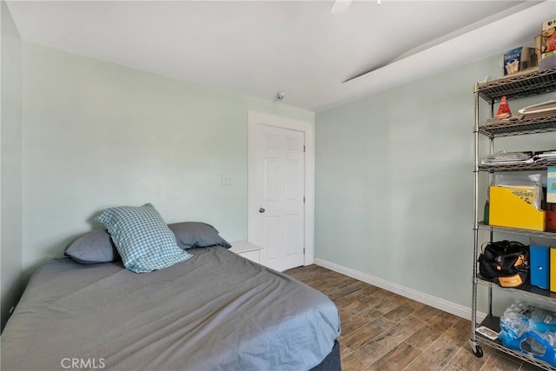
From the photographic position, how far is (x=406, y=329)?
78.9 inches

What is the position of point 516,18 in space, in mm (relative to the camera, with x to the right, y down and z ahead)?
(1597, -1117, 1634)

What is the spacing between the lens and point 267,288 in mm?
1357

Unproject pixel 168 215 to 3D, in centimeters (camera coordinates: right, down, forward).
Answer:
(-110, 30, 246)

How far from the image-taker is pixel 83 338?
0.93 m

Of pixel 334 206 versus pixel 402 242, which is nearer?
pixel 402 242

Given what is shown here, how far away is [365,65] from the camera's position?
2465mm

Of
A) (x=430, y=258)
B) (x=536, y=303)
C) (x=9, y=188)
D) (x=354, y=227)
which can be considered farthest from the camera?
(x=354, y=227)

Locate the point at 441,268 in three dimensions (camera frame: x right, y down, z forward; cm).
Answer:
(156, 79, 232)

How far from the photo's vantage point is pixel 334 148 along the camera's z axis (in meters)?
3.33

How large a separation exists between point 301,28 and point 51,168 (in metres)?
2.24

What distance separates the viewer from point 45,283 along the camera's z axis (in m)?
1.39

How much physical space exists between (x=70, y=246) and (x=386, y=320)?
2.54 metres

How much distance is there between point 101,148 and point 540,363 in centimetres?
347

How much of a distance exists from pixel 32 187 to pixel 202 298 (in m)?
1.69

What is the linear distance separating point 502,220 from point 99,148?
124 inches

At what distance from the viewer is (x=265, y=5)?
1646 mm

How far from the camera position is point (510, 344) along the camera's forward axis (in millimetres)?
1612

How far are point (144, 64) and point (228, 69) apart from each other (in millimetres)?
744

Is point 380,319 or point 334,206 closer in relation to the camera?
point 380,319

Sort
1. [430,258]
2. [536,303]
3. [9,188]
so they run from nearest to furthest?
1. [9,188]
2. [536,303]
3. [430,258]

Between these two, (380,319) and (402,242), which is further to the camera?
(402,242)

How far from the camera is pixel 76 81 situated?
2.02 m
